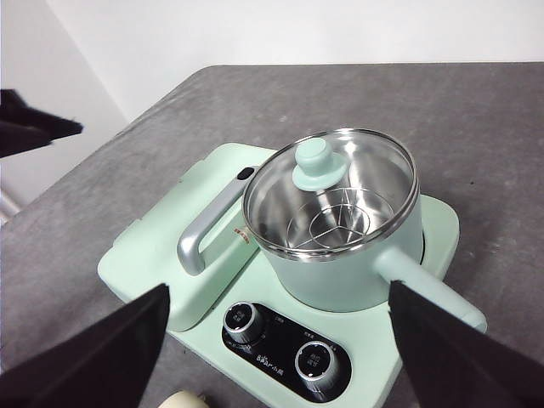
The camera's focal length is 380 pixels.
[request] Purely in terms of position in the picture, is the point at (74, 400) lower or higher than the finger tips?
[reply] Lower.
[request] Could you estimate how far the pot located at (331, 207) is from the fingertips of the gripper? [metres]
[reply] 0.250 m.
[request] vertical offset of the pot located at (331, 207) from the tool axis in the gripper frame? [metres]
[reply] Down by 0.065 m.
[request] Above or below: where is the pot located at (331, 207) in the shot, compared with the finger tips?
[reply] Above.
